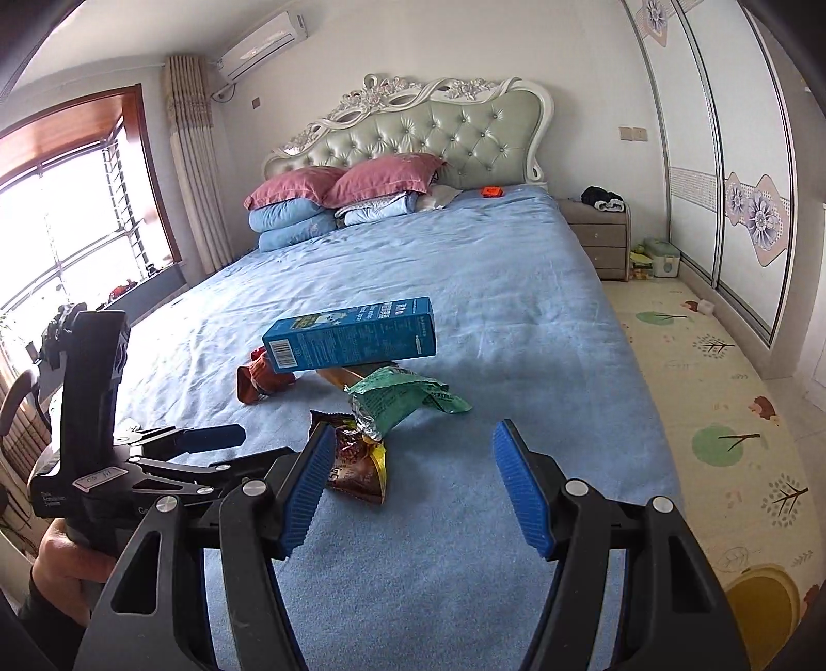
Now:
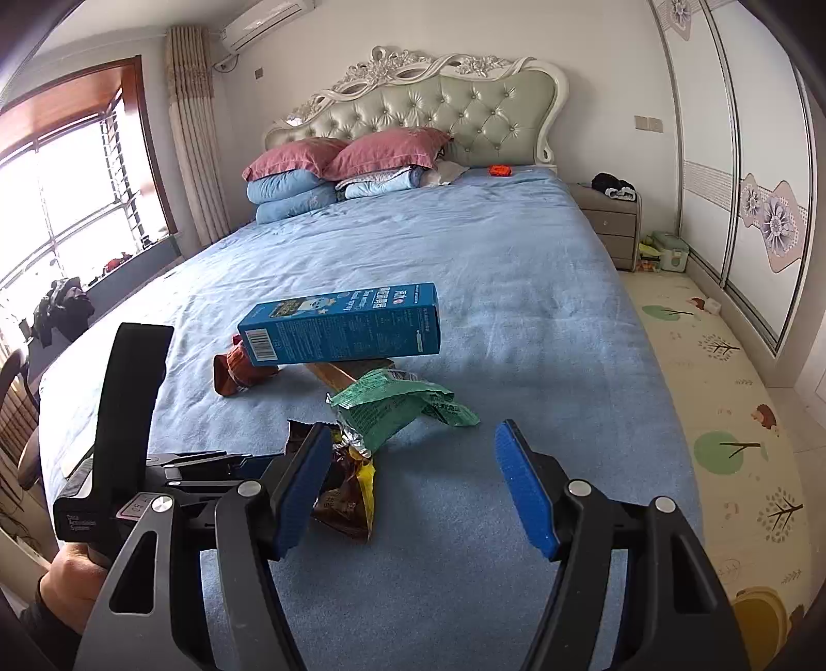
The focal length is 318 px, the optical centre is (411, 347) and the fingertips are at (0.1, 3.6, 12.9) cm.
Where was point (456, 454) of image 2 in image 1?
[452, 435]
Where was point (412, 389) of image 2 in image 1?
[413, 380]
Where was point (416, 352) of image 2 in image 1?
[416, 354]
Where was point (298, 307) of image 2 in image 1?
[314, 320]
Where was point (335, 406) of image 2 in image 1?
[351, 394]
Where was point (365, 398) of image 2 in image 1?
[375, 385]
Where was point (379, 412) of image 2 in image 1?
[387, 400]
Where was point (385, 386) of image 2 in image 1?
[391, 377]
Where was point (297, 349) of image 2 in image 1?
[315, 355]
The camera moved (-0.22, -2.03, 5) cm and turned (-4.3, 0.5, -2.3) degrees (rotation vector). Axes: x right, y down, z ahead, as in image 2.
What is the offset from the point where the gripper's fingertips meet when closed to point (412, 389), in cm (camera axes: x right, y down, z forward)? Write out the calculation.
Match in image 1: (413, 380)
Lens distortion: small
Without the rotation = (413, 380) rotated by (4.3, -0.5, 2.3) degrees = (409, 356)
Parallax in y = 356 - 389 = -33 px
Pixels from centre = 356 - 347 = 9 px
Depth = (focal length * move down - pixels from centre * move ahead) / parallax = (318 * (-2.03) - 9 * 5) / (-33) = (-645.54 - 45) / (-33) = -690.54 / (-33) = 20.9 cm
Right of the camera = (x - centre x) * depth / focal length = (412 - 411) * 20.9 / 318 = 0.1 cm
Down from the camera = (y - centre y) * depth / focal length = (389 - 347) * 20.9 / 318 = 2.8 cm
From the fingertips = (right, down, depth) - fingertips = (0.1, 2.8, 20.9) - (0.1, 3.6, 12.9) = (0.0, -0.8, 8.0) cm
Between the fingers? no
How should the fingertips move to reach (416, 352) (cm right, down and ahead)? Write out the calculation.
Match in image 1: (416, 354)
Lens distortion: small
Without the rotation = (416, 354) rotated by (4.3, -0.5, 2.3) degrees = (413, 330)
Parallax in y = 330 - 352 = -22 px
Pixels from centre = 330 - 347 = -17 px
Depth = (focal length * move down - pixels from centre * move ahead) / parallax = (318 * (-2.03) - (-17) * 5) / (-22) = (-645.54 - (-85)) / (-22) = -560.54 / (-22) = 25.5 cm
Right of the camera = (x - centre x) * depth / focal length = (416 - 411) * 25.5 / 318 = 0.4 cm
Down from the camera = (y - centre y) * depth / focal length = (352 - 347) * 25.5 / 318 = 0.4 cm
From the fingertips = (right, down, depth) - fingertips = (0.4, 0.4, 25.5) - (0.1, 3.6, 12.9) = (0.3, -3.2, 12.6) cm
Between the fingers? no
